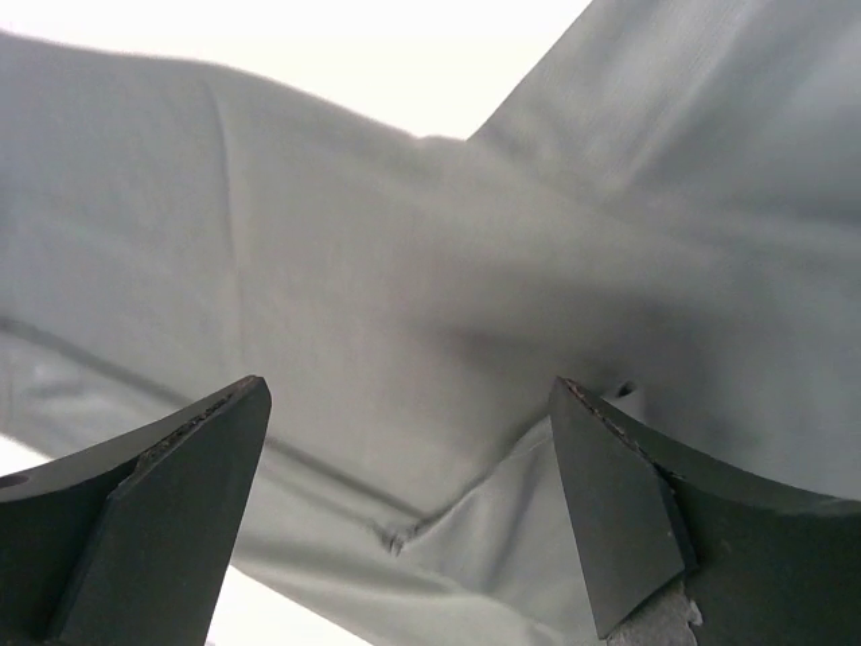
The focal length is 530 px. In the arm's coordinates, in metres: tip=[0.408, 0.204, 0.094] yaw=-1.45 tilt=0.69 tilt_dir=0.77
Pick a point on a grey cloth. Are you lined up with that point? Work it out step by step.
Grey cloth: pixel (643, 222)
Where the gripper would land if lowered vertically: (501, 312)
Offset right in the image ≈ 0.049 m
Offset up in the image ≈ 0.040 m
Image right, in the arm's axes = (cos(yaw), sin(yaw)) = (cos(-1.45), sin(-1.45)) = (0.121, -0.993)
Image up, in the arm's axes = (-sin(yaw), cos(yaw)) = (0.993, 0.121)
Move = offset right × image right + offset up × image up = 0.049 × (0.121, -0.993) + 0.040 × (0.993, 0.121) = (0.046, -0.044) m
Goal = tip + move = (0.408, 0.204) + (0.046, -0.044) = (0.454, 0.160) m
Length of the move = √(0.046² + (-0.044)²) = 0.064 m
Lined up (within 0.02 m)? 0.064 ≥ 0.02, so no
